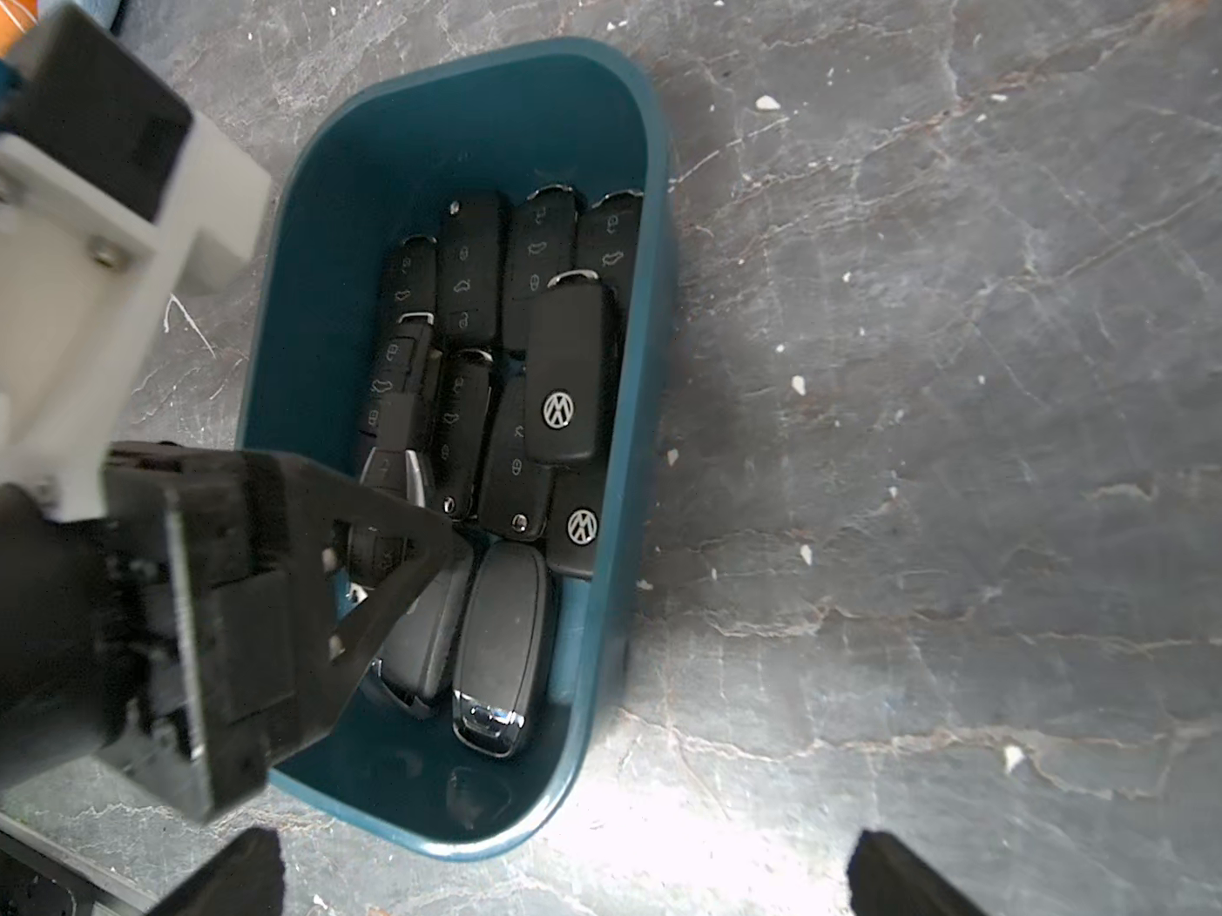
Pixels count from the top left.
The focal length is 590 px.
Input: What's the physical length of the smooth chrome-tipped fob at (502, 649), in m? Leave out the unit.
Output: 0.079
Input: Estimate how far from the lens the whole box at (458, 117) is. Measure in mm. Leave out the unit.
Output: 225
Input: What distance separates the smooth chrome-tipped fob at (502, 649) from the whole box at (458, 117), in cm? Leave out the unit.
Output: 19.3
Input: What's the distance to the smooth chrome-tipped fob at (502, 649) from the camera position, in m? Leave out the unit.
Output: 0.233
